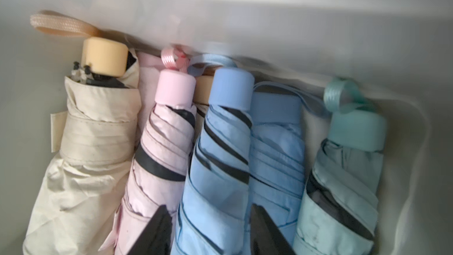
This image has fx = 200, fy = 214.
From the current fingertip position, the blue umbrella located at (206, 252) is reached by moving 0.00 m left, 0.03 m down and 0.00 m forward.
